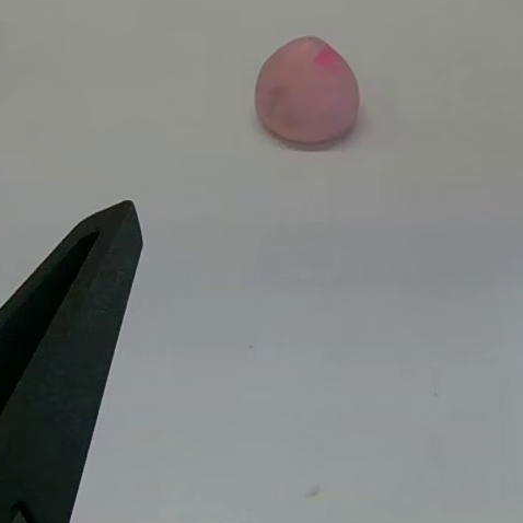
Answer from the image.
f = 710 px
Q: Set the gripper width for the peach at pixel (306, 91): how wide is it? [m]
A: about 0.060 metres
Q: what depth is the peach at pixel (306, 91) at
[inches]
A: about 15.4 inches
